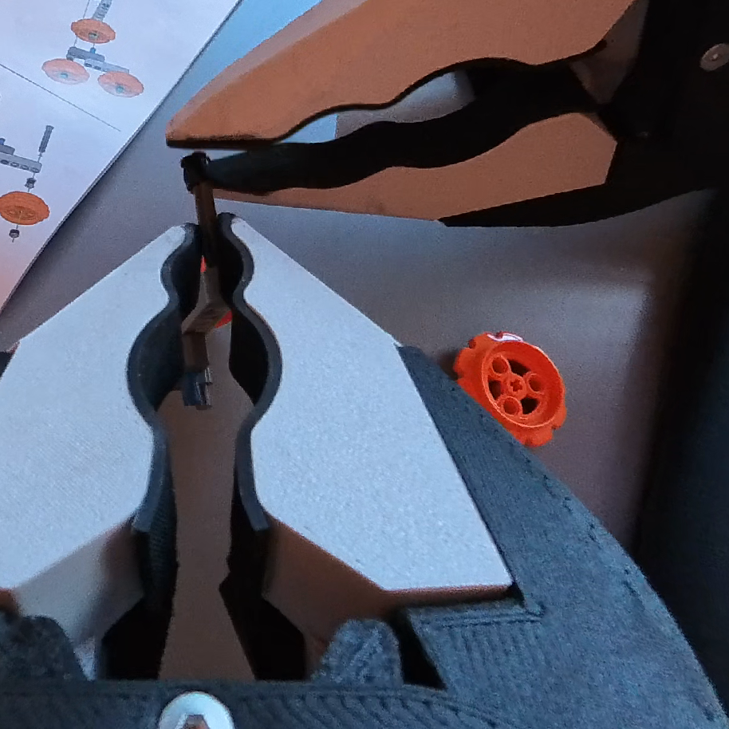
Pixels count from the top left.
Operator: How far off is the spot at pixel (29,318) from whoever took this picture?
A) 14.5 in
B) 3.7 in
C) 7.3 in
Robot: C
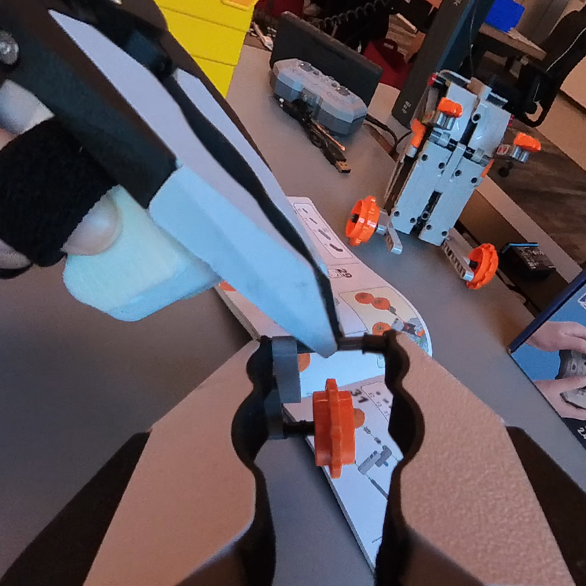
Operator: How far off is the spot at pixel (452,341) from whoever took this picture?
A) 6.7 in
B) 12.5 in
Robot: B
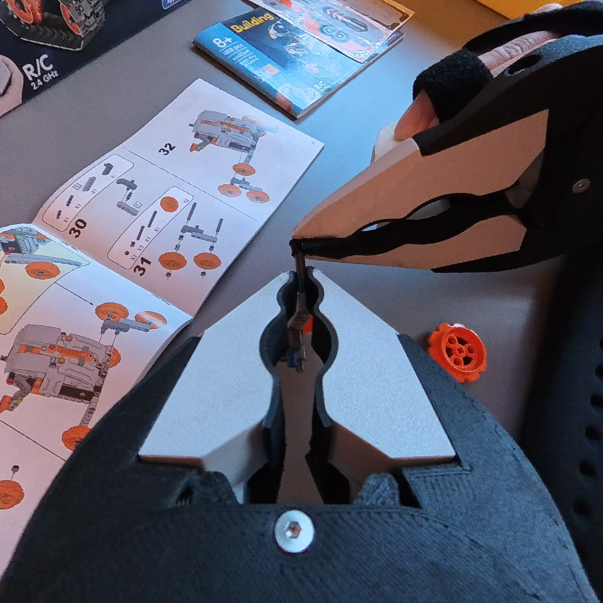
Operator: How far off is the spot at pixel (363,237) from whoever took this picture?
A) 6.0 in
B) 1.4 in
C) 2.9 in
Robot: A
